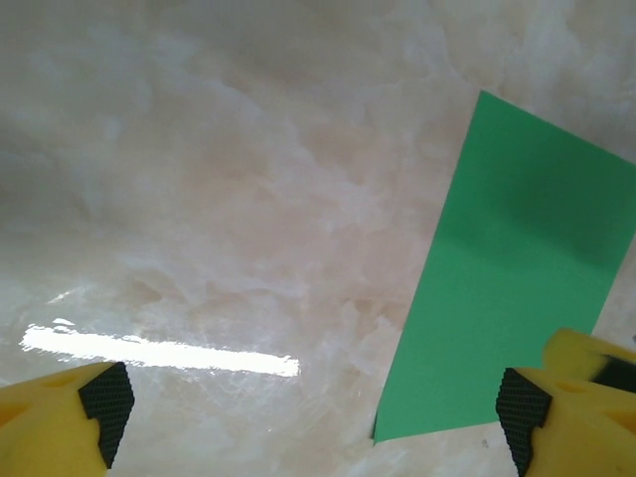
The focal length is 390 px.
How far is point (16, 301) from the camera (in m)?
0.120
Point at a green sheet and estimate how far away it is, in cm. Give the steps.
Position in the image: (538, 224)
Opposite edges: (471, 424), (567, 133)
Span in the image = √((567 - 471)² + (424 - 133)²) = 306 px
Actual span ≈ 18.9 cm
Depth = focal length · actual span / span in the image = 390 · 18.9 / 306 = 24.1 cm
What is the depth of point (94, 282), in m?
0.129
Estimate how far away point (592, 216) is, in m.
0.247
